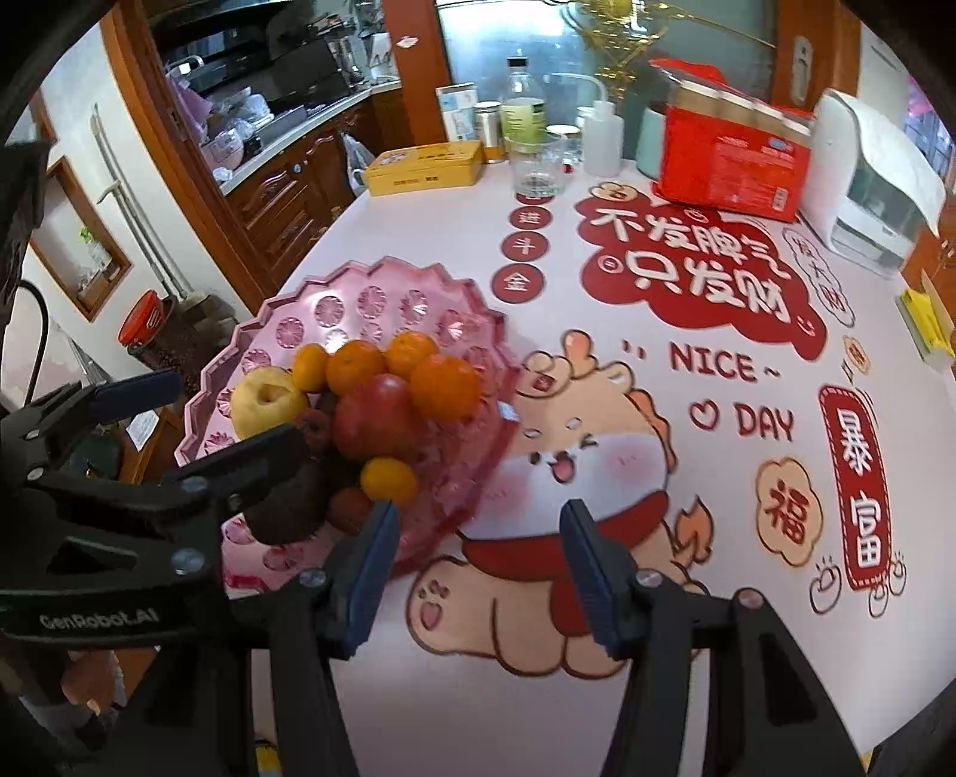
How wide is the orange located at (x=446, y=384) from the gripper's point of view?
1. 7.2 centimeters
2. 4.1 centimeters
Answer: 2
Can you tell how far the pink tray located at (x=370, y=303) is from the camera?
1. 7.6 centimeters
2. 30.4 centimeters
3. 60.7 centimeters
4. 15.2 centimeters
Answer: 2
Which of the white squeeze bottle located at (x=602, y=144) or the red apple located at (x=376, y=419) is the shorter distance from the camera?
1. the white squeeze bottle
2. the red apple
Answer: 2
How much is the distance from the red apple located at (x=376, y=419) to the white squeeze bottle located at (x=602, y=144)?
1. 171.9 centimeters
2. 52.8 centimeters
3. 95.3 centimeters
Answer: 2
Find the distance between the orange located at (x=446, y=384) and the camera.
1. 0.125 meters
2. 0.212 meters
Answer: 2
